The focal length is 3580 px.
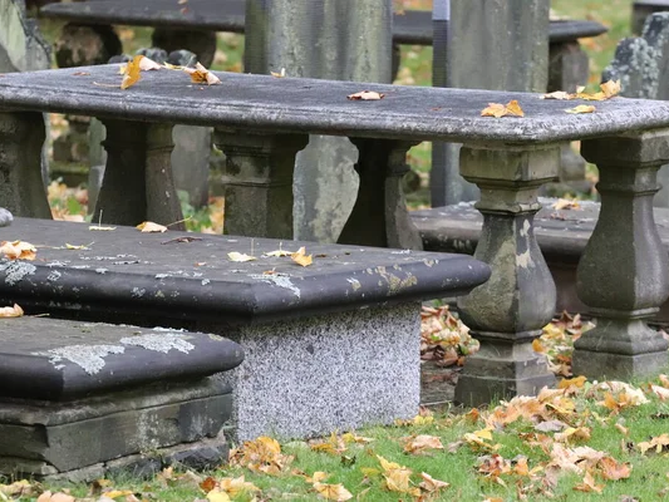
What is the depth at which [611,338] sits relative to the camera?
1449 cm

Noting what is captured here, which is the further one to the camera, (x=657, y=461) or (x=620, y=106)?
(x=620, y=106)

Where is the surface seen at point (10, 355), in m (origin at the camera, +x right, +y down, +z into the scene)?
(-0.91, 0.29, 10.02)

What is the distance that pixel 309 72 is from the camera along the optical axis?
1817cm

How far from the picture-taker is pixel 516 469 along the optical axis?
1110 cm

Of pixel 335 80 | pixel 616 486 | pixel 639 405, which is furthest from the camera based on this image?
pixel 335 80

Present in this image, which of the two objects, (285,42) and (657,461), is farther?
(285,42)

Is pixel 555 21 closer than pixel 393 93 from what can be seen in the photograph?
No

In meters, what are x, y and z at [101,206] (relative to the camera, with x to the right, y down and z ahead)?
(-1.10, -0.21, 16.92)

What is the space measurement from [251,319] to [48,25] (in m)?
22.0

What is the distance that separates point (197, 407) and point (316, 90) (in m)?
4.36

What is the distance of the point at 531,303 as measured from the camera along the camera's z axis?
13320mm

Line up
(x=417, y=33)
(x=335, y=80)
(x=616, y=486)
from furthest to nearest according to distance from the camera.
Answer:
(x=417, y=33), (x=335, y=80), (x=616, y=486)

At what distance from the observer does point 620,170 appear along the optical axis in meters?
14.1

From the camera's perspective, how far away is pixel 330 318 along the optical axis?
12.0 m

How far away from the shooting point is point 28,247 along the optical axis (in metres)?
12.3

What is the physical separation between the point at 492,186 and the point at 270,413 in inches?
67.7

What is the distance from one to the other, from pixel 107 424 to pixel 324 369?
1.87 meters

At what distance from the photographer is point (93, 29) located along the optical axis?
2615 centimetres

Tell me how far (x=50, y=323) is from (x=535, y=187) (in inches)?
106

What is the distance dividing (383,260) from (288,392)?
73 centimetres

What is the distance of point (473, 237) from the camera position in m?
17.1

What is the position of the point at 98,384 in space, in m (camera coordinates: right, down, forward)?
(-0.66, 0.37, 10.03)
